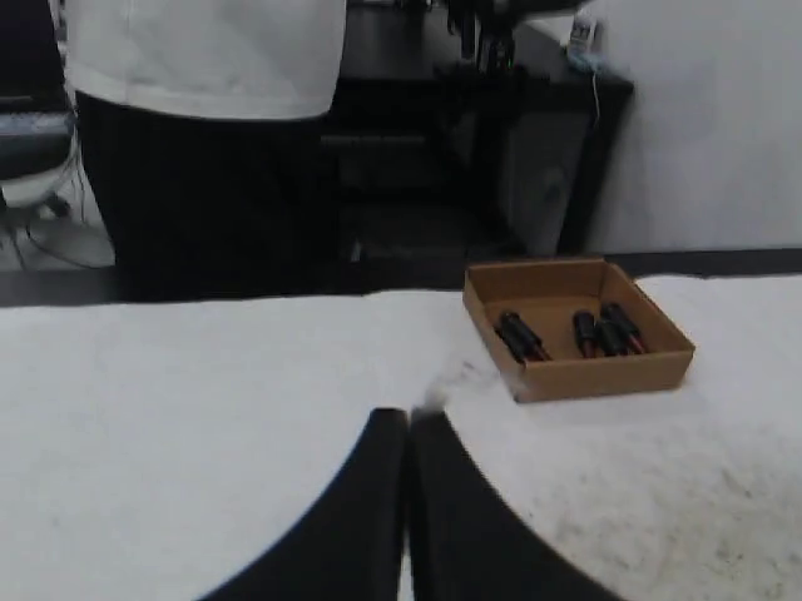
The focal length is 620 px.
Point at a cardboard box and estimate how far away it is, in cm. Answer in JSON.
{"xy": [546, 291], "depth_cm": 61.2}
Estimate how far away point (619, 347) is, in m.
0.520
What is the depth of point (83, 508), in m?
0.378
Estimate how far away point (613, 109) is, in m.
1.442
